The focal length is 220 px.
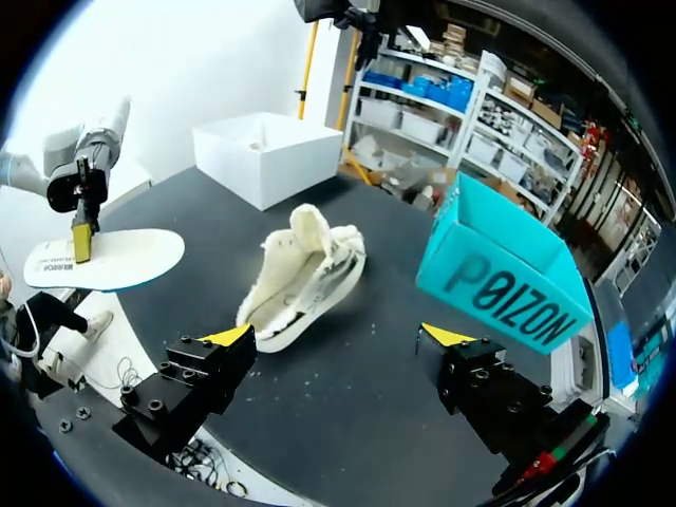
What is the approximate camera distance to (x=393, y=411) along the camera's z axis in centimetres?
23.5

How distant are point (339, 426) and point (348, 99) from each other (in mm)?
2622

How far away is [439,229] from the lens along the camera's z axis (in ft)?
1.309

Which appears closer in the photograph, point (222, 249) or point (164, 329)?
point (164, 329)

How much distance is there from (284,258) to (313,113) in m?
2.127

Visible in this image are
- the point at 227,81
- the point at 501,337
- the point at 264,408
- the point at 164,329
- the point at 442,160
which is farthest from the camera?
the point at 442,160

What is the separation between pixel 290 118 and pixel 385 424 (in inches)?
32.40

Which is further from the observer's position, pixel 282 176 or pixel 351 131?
pixel 351 131

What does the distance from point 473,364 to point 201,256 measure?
1.417 ft

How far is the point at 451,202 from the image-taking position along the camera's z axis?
38.9 centimetres

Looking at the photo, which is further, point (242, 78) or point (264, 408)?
point (242, 78)

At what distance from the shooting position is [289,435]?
0.641 ft

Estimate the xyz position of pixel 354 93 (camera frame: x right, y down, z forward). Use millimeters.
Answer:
(167, -1668, 1948)

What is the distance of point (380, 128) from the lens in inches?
80.18

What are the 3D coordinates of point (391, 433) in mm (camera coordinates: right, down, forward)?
(68, 237, 211)

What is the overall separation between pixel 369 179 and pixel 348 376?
218.9cm

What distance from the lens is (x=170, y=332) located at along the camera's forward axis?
25.1 cm

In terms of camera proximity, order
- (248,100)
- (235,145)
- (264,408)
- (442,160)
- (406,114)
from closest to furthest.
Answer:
(264,408)
(235,145)
(248,100)
(406,114)
(442,160)

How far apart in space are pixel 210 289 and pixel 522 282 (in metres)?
0.514

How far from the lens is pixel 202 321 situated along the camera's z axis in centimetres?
27.8

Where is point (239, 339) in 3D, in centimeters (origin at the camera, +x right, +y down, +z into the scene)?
(-4.2, 3.8, 8.3)

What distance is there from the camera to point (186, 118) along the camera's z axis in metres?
1.014

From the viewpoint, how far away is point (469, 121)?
60.19 inches
